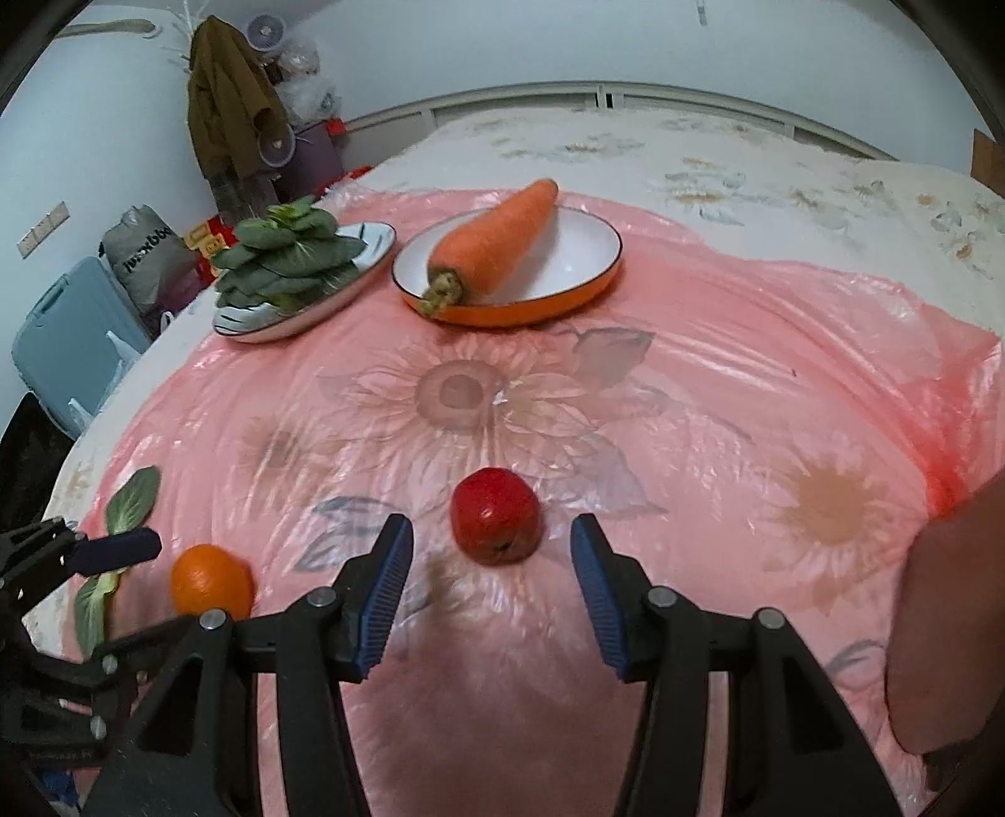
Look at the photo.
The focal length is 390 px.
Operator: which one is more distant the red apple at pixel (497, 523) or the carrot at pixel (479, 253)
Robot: carrot
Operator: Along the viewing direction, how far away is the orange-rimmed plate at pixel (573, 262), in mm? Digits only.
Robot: 254
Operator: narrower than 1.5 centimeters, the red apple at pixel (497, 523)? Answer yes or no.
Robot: No
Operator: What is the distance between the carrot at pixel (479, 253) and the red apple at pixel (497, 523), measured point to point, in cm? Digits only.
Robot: 16.3
